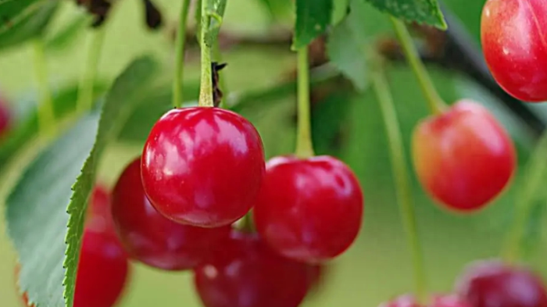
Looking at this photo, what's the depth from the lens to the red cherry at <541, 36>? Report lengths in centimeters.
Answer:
18.7 cm
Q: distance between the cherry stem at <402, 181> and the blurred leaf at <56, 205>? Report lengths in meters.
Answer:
0.073 m
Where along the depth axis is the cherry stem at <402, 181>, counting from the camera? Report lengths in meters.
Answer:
0.266 m
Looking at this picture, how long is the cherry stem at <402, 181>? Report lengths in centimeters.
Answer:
4.8 cm
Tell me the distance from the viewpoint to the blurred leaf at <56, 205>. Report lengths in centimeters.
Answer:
23.0 cm
